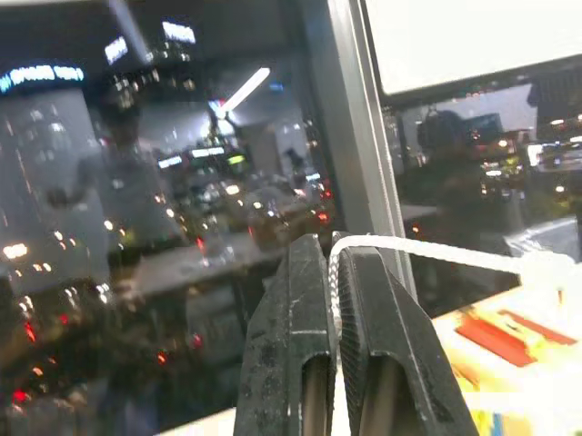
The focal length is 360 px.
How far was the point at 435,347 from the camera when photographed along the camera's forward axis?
0.063 metres

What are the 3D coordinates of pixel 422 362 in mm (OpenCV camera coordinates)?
(22, 24, 59)

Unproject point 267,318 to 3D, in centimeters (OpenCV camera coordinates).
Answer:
(-0.4, 1.9, 6.7)

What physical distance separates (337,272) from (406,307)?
19 mm

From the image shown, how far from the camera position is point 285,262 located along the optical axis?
8.1 centimetres

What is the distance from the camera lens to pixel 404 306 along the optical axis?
0.069m

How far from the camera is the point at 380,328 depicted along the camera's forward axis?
0.063 meters

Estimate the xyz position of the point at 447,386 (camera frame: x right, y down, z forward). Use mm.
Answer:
(25, 27, 57)

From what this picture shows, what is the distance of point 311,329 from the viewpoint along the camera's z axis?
0.062m

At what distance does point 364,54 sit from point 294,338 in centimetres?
75.7

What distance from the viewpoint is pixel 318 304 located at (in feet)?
0.219

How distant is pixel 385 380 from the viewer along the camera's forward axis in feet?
0.197

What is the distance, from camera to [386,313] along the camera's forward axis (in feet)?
0.214

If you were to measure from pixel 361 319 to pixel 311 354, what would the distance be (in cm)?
1.2

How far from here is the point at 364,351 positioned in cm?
6.0
